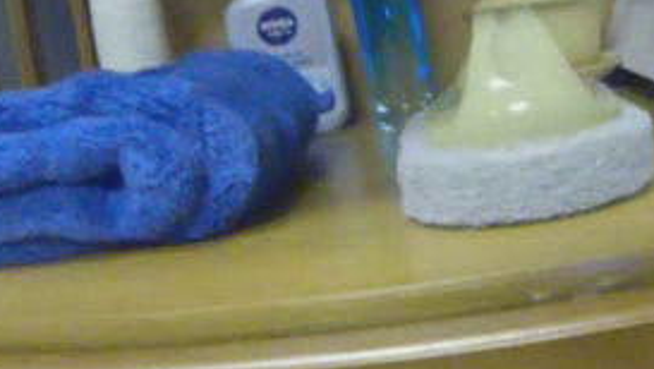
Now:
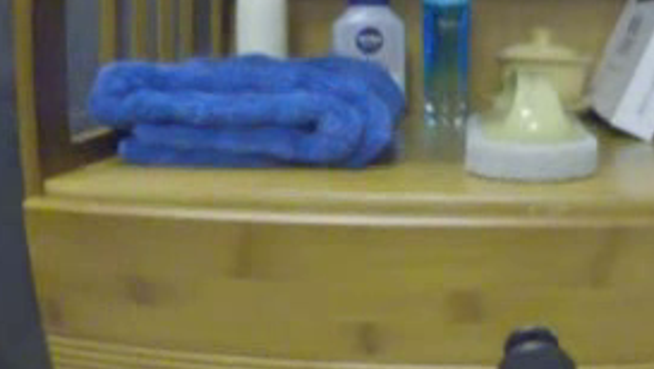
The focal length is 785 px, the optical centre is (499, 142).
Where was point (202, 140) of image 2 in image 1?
out of view
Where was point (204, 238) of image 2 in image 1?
out of view
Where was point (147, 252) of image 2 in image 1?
out of view
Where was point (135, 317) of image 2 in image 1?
out of view
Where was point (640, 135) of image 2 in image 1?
out of view
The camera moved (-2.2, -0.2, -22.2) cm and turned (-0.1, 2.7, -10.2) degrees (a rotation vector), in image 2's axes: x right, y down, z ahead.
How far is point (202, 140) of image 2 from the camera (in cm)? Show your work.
In image 1: out of view, so can't triangulate
Estimated depth ≈ 42.8 cm
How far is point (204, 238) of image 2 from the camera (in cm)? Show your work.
In image 1: out of view, so can't triangulate
Estimated depth ≈ 37.2 cm
